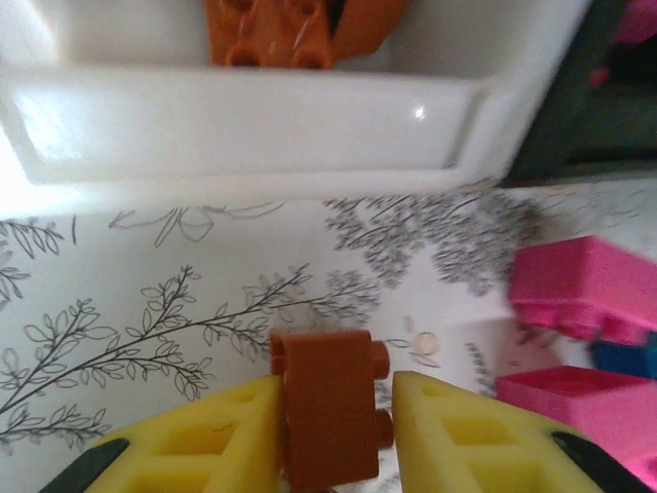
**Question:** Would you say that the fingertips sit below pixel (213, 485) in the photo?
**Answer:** No.

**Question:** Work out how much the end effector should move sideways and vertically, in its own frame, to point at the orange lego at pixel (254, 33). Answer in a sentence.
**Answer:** To line the gripper up with the orange lego at pixel (254, 33) in its own frame, it should move 2 centimetres to the left and 8 centimetres up.

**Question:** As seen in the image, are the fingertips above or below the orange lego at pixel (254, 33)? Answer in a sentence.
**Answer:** In the image, the fingertips are below the orange lego at pixel (254, 33).

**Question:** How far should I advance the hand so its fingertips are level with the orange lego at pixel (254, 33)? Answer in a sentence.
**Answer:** Ignoring sideways offset, the orange lego at pixel (254, 33) is ahead of the fingertips along the gripper's axis by 4 centimetres.

